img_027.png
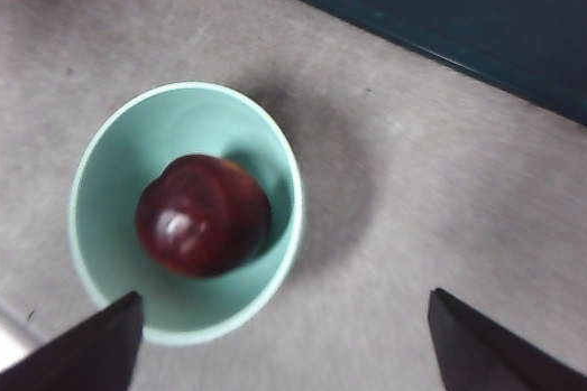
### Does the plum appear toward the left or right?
left

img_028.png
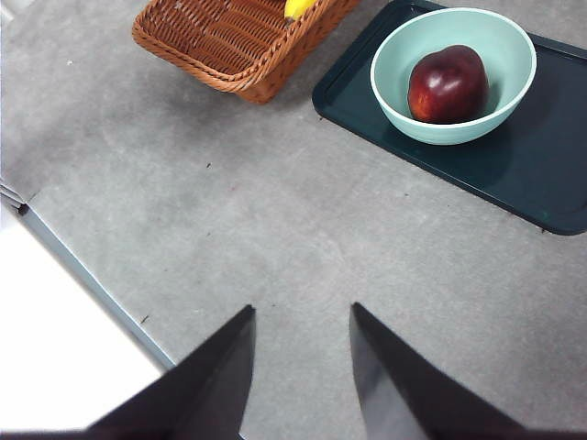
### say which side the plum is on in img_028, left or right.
right

